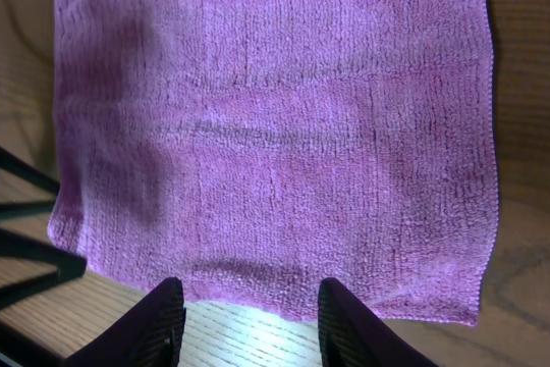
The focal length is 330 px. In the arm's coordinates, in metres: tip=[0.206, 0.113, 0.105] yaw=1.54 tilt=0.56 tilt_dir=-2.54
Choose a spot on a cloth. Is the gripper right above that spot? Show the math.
Cloth: pixel (277, 161)
Spot straight below the gripper: (314, 241)
Offset right in the image ≈ -0.024 m
Offset up in the image ≈ 0.049 m
Image right, in the arm's axes = (cos(yaw), sin(yaw)) = (cos(1.54), sin(1.54)) = (0.031, 1.000)
Image up, in the arm's axes = (-sin(yaw), cos(yaw)) = (-1.000, 0.031)
Move = offset right · image right + offset up · image up = -0.024 · (0.031, 1.000) + 0.049 · (-1.000, 0.031) = (-0.050, -0.022) m
Goal = tip + move = (0.206, 0.113) + (-0.050, -0.022) = (0.156, 0.091) m
Distance to move = √((-0.050)² + (-0.022)²) = 0.055 m
Lined up (within 0.02 m)? 0.055 ≥ 0.02, so no
